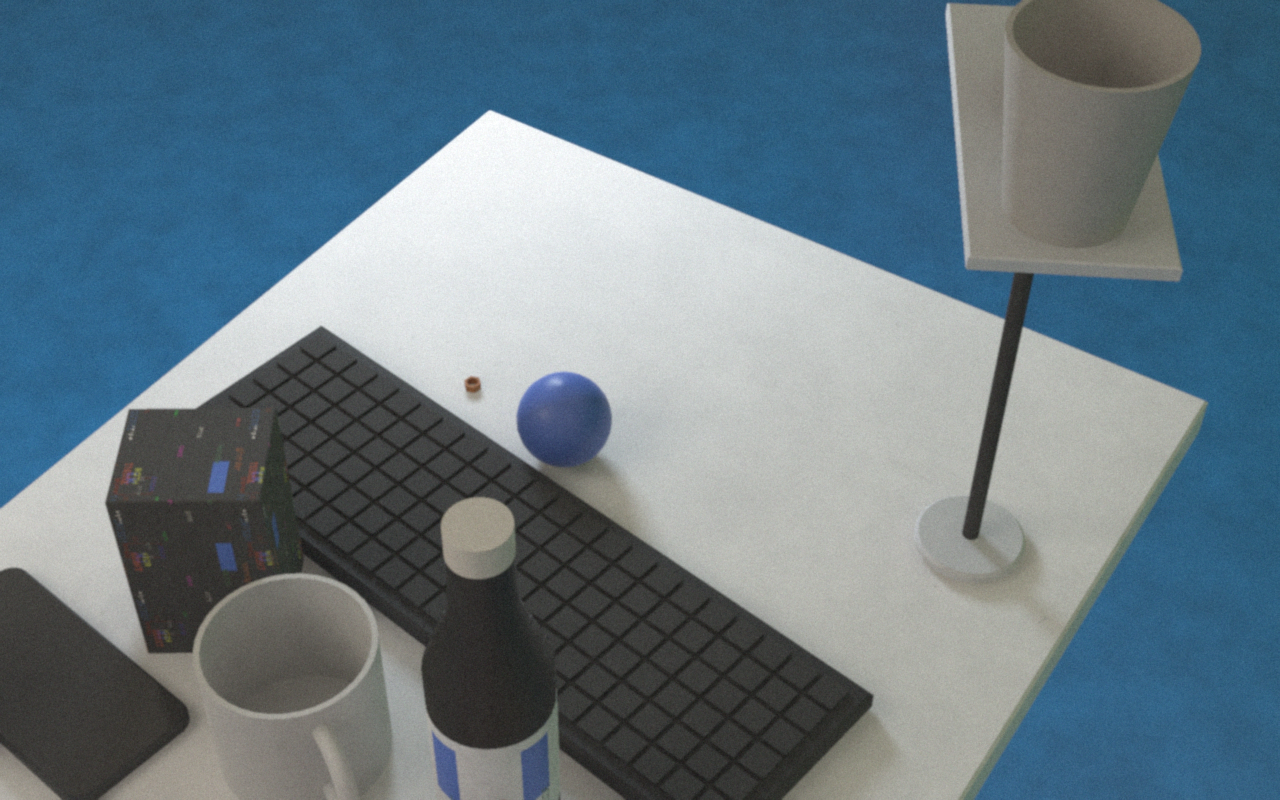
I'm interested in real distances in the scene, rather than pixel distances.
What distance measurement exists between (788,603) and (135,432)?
365mm

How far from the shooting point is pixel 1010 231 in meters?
0.790

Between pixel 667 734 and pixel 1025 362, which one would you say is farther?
pixel 1025 362

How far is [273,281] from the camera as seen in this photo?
2.270m

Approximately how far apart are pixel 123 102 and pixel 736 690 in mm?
1849

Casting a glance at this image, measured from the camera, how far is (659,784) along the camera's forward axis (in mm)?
917

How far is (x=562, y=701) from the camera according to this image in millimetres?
949

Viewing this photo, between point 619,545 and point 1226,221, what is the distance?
1.587 meters

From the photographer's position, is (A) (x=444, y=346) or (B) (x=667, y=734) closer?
(B) (x=667, y=734)

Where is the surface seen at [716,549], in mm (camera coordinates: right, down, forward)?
(44, 86, 1047)

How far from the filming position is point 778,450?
1104mm

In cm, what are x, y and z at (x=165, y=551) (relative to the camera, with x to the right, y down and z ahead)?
(-24.2, 7.7, 93.1)

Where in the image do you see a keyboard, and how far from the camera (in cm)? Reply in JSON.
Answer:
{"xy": [592, 585], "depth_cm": 100.9}

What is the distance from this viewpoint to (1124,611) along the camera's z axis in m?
1.908

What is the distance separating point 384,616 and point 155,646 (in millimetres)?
123

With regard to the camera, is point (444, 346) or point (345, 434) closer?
point (345, 434)

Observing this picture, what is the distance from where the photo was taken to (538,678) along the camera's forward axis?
2.625 feet

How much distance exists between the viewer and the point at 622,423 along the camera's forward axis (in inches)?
44.08

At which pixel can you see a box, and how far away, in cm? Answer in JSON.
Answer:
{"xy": [199, 513], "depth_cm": 91.1}
